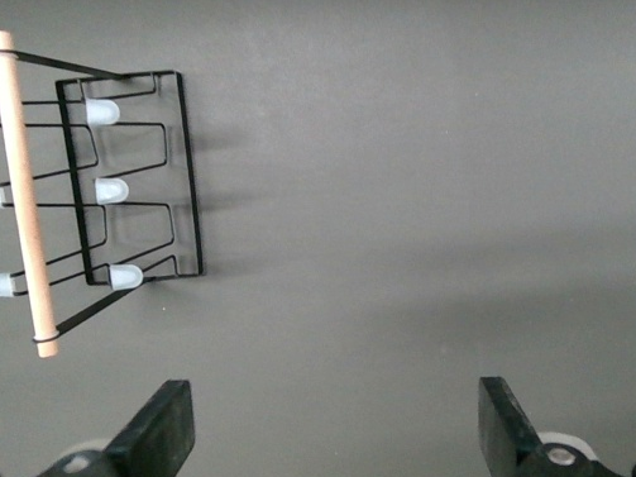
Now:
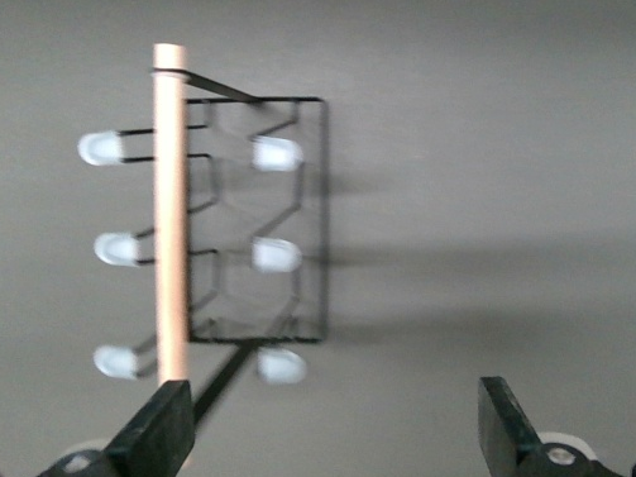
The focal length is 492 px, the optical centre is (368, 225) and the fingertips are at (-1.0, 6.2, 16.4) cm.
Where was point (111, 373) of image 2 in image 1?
out of view
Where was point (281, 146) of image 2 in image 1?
[106, 105]
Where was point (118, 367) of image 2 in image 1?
out of view
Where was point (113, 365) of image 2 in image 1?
out of view
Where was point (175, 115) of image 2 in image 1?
[10, 89]
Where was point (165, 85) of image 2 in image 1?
out of view
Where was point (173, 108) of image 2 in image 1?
[8, 83]
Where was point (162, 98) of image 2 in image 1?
out of view
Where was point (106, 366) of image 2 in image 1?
out of view
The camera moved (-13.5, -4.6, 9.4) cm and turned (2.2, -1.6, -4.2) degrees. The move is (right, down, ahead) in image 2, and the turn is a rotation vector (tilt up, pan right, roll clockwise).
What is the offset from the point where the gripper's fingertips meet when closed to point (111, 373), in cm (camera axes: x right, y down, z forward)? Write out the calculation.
In image 1: out of view, so can't triangulate
Depth ~ 31.6 cm
Right of the camera = (x - centre x) * depth / focal length = (111 - 368) * 31.6 / 492 = -16.5 cm
Down from the camera = (y - centre y) * depth / focal length = (373 - 225) * 31.6 / 492 = 9.5 cm
Offset = (right, down, depth) - fingertips = (-16.5, 9.5, 31.6) - (-1.0, 6.2, 16.4) = (-15.5, 3.3, 15.2) cm
Between the fingers? no
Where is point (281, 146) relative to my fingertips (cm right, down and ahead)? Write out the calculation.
In image 1: (106, 105)
Lens distortion: small
Without the rotation = (106, 105) rotated by (-2.2, 1.6, 4.2) degrees = (134, 108)
Disparity in x = 134 - 281 = -147 px
Pixels from centre = 134 - 368 = -234 px
Depth = (focal length * move right - pixels from centre * move ahead) / disparity = (492 * (-13.5) - (-234) * 9.4) / (-147) = (-6642 - (-2199.6)) / (-147) = -4442.4 / (-147) = 30.2 cm
Right of the camera = (x - centre x) * depth / focal length = (281 - 368) * 30.2 / 492 = -5.3 cm
Down from the camera = (y - centre y) * depth / focal length = (146 - 225) * 30.2 / 492 = -4.8 cm
Offset = (right, down, depth) - fingertips = (-5.3, -4.8, 30.2) - (-1.0, 6.2, 16.4) = (-4.3, -11.0, 13.8) cm
Between the fingers? no
